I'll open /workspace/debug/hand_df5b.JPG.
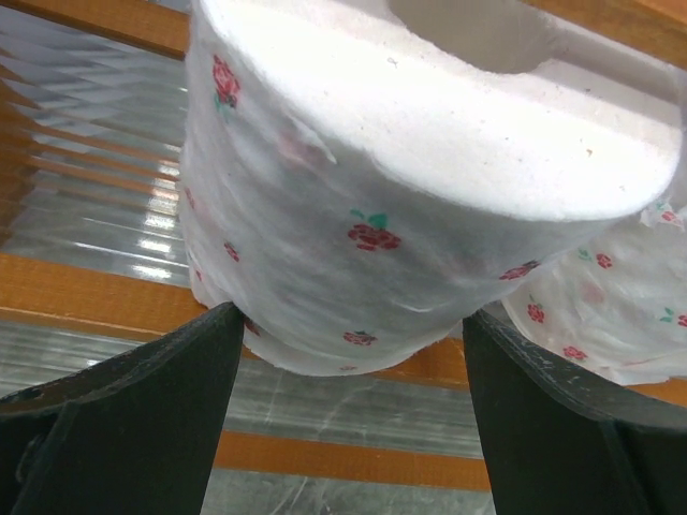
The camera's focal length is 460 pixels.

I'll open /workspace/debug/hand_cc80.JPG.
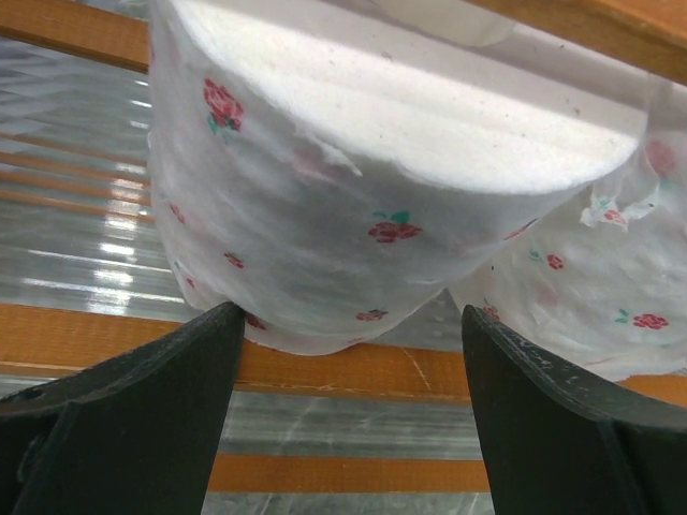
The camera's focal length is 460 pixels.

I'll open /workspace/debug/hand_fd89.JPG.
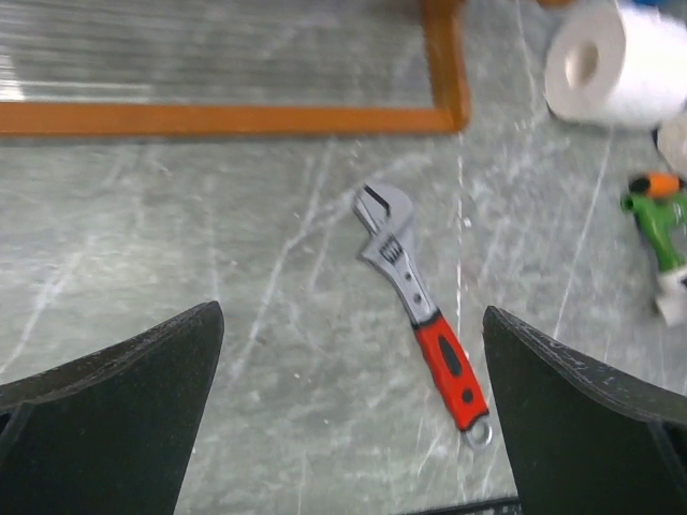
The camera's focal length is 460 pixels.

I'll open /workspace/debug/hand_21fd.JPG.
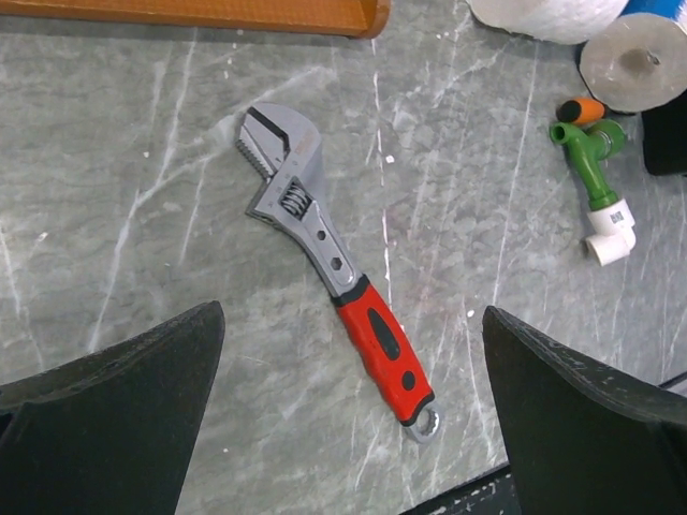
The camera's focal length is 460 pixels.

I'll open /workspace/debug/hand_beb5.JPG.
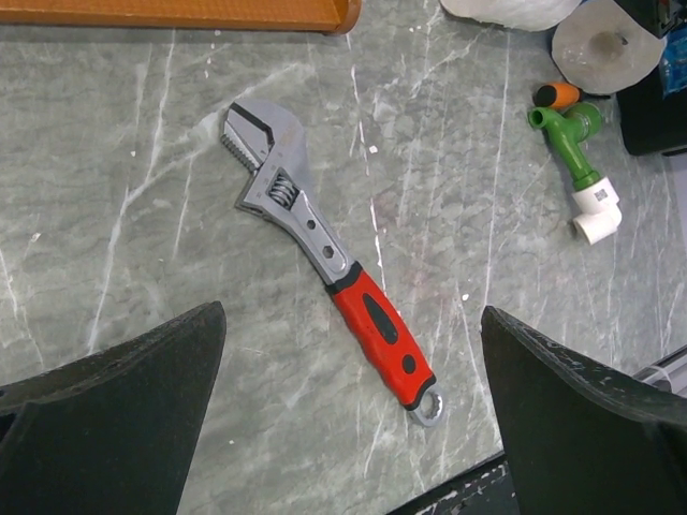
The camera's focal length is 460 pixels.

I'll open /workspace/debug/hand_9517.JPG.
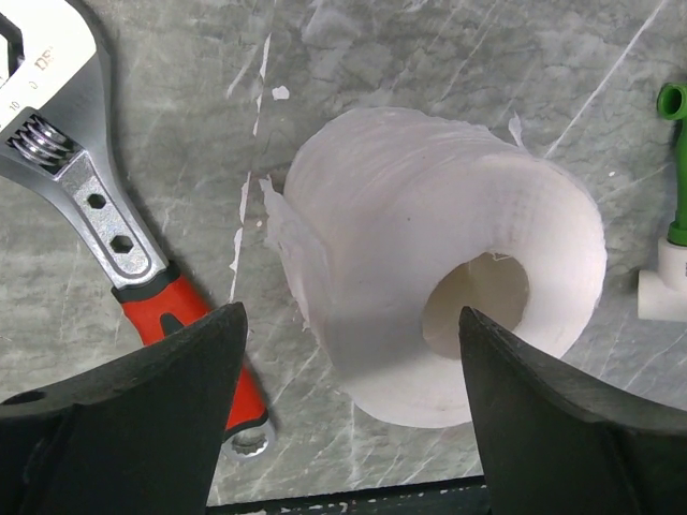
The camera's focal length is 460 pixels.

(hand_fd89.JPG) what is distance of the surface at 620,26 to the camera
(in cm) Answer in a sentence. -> The camera sees the surface at 620,26 at a depth of 39.6 centimetres.
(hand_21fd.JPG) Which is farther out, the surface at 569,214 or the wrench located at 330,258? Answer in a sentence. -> Checking the surface at 569,214 against the wrench located at 330,258, the farther from the camera turns out to be the surface at 569,214.
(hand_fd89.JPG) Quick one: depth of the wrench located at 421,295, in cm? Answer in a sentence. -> Looking through the camera, the wrench located at 421,295 is about 39.7 centimetres away.
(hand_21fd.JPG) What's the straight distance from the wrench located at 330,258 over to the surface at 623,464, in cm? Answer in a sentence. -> The 3D distance between the wrench located at 330,258 and the surface at 623,464 comes to 23.5 centimetres.
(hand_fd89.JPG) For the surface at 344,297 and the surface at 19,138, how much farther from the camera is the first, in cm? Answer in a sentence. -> How much farther the surface at 344,297 is than the surface at 19,138 from the camera: 7.1 centimetres.
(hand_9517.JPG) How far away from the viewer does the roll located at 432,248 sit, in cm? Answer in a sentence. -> The roll located at 432,248 lies at roughly 13.5 centimetres from the camera.
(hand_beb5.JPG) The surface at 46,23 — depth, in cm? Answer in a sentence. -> The distance between the lens and the surface at 46,23 is 23.5 centimetres.
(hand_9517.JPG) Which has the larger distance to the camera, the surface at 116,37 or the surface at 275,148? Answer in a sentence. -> Comparing the surface at 275,148 and the surface at 116,37, the more distant object is the surface at 275,148.
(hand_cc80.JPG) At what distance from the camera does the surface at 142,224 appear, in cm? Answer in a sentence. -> The surface at 142,224 is at a depth of 31.5 centimetres.
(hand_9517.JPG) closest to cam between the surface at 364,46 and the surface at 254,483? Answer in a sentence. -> When the surface at 364,46 and the surface at 254,483 are compared by distance to the camera, the closer is the surface at 364,46.
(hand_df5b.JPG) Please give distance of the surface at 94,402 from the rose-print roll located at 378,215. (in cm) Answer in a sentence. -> The Euclidean distance from the surface at 94,402 to the rose-print roll located at 378,215 measures 5.4 centimetres.
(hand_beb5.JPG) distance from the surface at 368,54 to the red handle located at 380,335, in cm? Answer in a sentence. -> Measured in 3D, the distance from the surface at 368,54 to the red handle located at 380,335 is 21.3 centimetres.
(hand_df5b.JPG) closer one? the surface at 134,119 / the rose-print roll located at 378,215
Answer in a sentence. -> Comparing how far the surface at 134,119 and the rose-print roll located at 378,215 are from the camera, the nearer is the rose-print roll located at 378,215.
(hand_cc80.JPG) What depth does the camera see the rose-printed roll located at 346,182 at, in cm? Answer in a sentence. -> The distance from the camera to the rose-printed roll located at 346,182 is 7.7 centimetres.
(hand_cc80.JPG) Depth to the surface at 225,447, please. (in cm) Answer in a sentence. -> Looking through the camera, the surface at 225,447 is about 29.0 centimetres away.
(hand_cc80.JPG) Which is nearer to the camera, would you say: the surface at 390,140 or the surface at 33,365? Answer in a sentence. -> Depth-wise, of the surface at 390,140 and the surface at 33,365, the nearer is the surface at 390,140.
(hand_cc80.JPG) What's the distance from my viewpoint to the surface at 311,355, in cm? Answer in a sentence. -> The distance from the camera to the surface at 311,355 is 16.6 centimetres.
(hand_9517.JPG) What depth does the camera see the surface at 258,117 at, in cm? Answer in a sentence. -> Along the camera's viewing axis, the surface at 258,117 is 20.5 centimetres out.
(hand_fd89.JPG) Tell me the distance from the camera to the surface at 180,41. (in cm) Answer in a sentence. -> The camera is separated from the surface at 180,41 by 34.8 centimetres.
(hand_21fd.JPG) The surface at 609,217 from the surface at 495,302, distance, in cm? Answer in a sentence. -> The surface at 495,302 lies at a distance from the surface at 609,217 of about 16.2 centimetres.
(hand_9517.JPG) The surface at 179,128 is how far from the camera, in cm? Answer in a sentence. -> The scene depth at the surface at 179,128 is 19.9 centimetres.
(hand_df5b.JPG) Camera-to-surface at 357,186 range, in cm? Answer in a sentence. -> From where the picture was taken, the surface at 357,186 is about 7.6 centimetres away.
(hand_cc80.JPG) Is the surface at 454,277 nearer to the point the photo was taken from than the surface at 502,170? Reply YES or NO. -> NO
